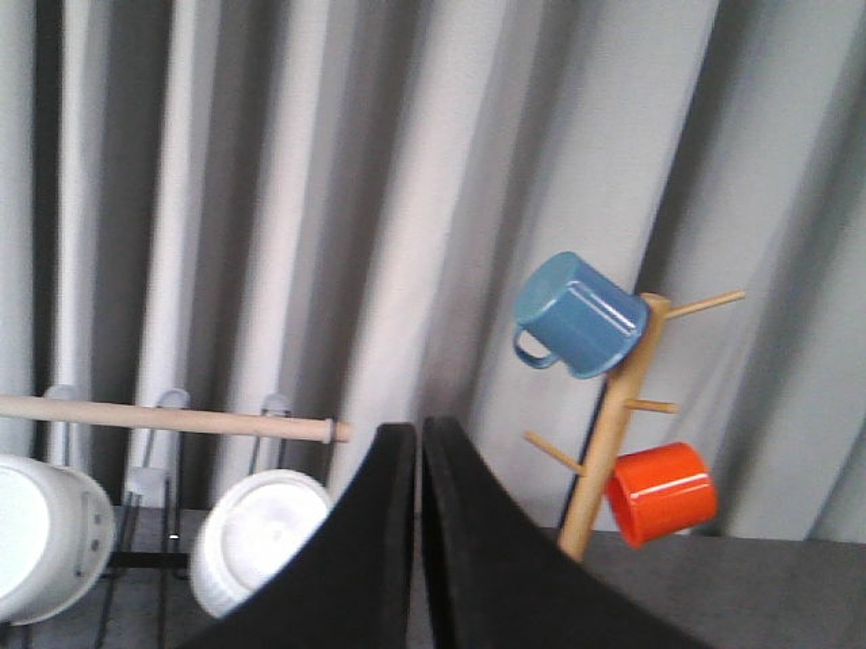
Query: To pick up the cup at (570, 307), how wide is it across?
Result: 9.2 centimeters
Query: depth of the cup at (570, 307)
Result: 46.7 centimeters
